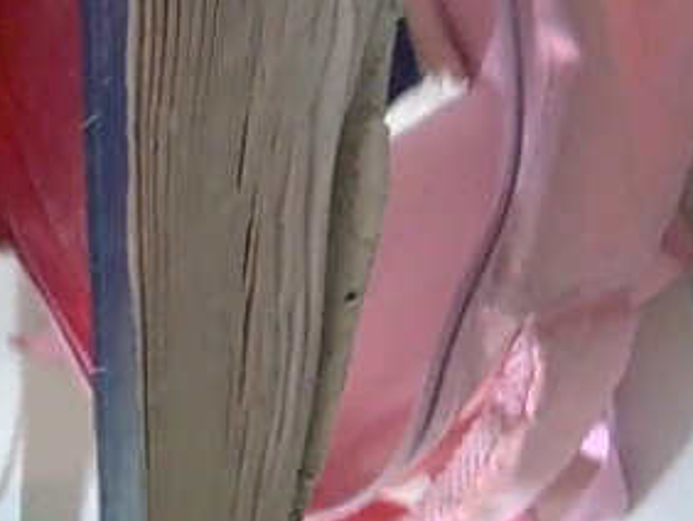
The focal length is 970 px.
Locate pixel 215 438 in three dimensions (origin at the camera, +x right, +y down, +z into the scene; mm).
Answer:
(-9, 12, 66)

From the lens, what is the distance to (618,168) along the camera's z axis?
0.260m

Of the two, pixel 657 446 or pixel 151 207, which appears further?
pixel 657 446

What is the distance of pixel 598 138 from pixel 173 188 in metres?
0.209

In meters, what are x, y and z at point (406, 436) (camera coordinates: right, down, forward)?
(0.016, 0.048, 0.271)

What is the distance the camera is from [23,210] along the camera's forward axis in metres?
0.453

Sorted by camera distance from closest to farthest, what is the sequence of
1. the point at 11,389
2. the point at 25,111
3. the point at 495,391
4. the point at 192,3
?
the point at 192,3, the point at 495,391, the point at 25,111, the point at 11,389

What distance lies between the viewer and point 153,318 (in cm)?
6.4

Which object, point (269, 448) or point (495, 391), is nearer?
point (269, 448)

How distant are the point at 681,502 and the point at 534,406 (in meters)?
0.065

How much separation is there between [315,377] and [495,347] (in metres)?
0.194

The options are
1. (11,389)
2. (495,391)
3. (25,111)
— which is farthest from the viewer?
(11,389)

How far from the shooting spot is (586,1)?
245mm

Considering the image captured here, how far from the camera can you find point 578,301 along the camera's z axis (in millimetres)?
262

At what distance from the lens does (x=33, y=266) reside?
0.441 metres

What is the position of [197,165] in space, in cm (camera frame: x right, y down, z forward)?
(-1.0, -0.6, 6.4)

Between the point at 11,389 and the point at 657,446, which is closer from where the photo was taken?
the point at 657,446

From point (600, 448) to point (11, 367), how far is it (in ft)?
1.297

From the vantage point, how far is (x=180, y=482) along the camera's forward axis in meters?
0.065

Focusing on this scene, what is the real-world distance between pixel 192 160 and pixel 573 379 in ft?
0.722

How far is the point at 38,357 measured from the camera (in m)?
0.555

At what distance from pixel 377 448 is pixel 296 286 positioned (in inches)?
8.78

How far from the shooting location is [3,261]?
1.884 feet
